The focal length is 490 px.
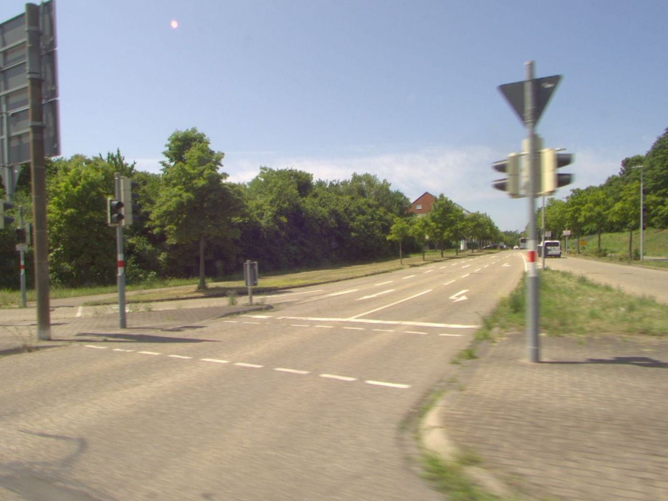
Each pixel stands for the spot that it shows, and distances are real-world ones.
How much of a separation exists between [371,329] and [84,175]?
23.9m

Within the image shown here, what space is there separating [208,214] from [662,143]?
6469 cm

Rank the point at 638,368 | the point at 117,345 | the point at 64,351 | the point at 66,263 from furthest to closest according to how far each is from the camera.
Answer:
the point at 66,263 → the point at 117,345 → the point at 64,351 → the point at 638,368

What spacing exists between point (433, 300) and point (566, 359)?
395 inches

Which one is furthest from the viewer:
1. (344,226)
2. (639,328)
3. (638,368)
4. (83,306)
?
(344,226)

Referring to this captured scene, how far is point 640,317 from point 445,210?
5768 cm

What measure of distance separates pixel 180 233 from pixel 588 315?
17.4 metres

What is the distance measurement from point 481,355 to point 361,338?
7.83 feet

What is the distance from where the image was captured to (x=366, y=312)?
14.3 meters

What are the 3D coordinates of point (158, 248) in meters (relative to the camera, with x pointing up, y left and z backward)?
(0.13, 12.74, -34.75)

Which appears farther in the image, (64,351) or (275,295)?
(275,295)

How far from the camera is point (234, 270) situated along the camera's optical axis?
1609 inches

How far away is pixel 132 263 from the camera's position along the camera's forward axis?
33312 mm

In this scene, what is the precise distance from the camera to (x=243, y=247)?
41.8 meters

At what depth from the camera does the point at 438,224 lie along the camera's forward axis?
226ft

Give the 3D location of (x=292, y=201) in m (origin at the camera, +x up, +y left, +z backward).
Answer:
(4.72, 4.27, -49.25)

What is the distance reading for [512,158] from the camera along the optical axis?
7.34 m

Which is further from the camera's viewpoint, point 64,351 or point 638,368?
point 64,351

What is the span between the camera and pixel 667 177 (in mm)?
64974

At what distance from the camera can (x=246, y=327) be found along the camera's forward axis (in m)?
11.4

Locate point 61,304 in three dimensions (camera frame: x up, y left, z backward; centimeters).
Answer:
(-204, 1085, -1867)

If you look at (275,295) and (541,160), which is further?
(275,295)

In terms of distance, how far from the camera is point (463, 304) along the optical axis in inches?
638
